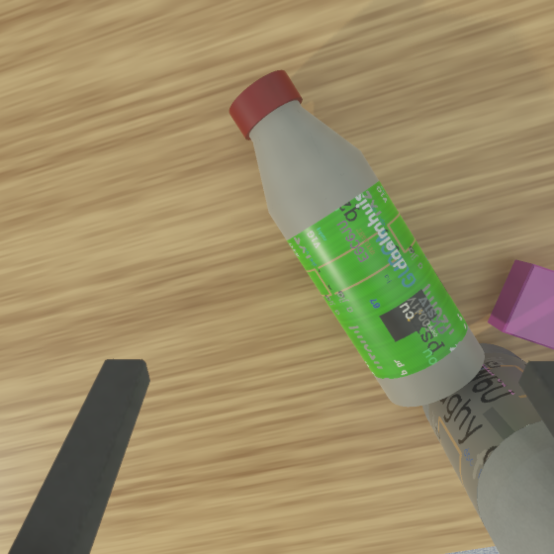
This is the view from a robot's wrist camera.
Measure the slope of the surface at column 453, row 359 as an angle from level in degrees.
~22°
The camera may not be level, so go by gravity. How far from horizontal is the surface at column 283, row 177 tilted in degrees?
~34°
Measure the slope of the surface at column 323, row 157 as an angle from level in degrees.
~28°
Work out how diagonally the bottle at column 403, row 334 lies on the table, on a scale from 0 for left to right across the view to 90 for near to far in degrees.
~57°
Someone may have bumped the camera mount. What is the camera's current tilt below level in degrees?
~79°
